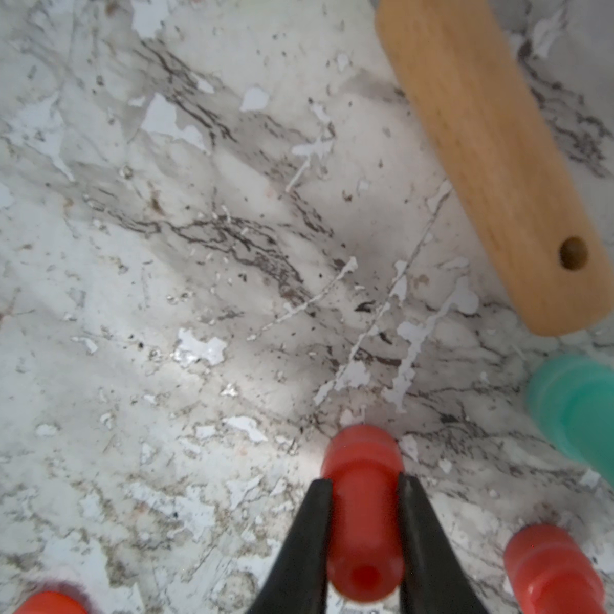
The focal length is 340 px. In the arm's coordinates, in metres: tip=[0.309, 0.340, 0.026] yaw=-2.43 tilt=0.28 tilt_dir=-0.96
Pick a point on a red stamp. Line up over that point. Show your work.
Red stamp: at (361, 537)
Going straight down, the gripper lands at: (357, 501)
Offset right in the picture ≈ 0.001 m
Offset up in the picture ≈ 0.007 m, ignoring height (the point only appears below the landing spot because of the viewpoint)
Picture right, in the arm's axes = (cos(yaw), sin(yaw)) = (cos(-2.43), sin(-2.43)) = (-0.757, -0.653)
Picture up, in the arm's axes = (-sin(yaw), cos(yaw)) = (0.653, -0.757)
Move = offset right · picture right + offset up · picture up = 0.001 · (-0.757, -0.653) + 0.007 · (0.653, -0.757) = (0.004, -0.006) m
Target = tip + move = (0.309, 0.340) + (0.004, -0.006) = (0.313, 0.334) m
Length of the move = √(0.004² + (-0.006)²) = 0.007 m
Lined up to begin with (within 0.02 m)? 0.007 < 0.02, so yes
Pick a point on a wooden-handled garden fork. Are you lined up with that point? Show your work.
Wooden-handled garden fork: at (500, 159)
Going straight down, the gripper lands at: (357, 501)
Offset right in the picture ≈ 0.029 m
Offset up in the picture ≈ 0.082 m
Picture right, in the arm's axes = (cos(yaw), sin(yaw)) = (cos(-2.43), sin(-2.43)) = (-0.757, -0.653)
Picture up, in the arm's axes = (-sin(yaw), cos(yaw)) = (0.653, -0.757)
Move = offset right · picture right + offset up · picture up = 0.029 · (-0.757, -0.653) + 0.082 · (0.653, -0.757) = (0.032, -0.081) m
Target = tip + move = (0.309, 0.340) + (0.032, -0.081) = (0.341, 0.259) m
Length of the move = √(0.032² + (-0.081)²) = 0.087 m
Lined up (within 0.02 m)? 0.087 ≥ 0.02, so no
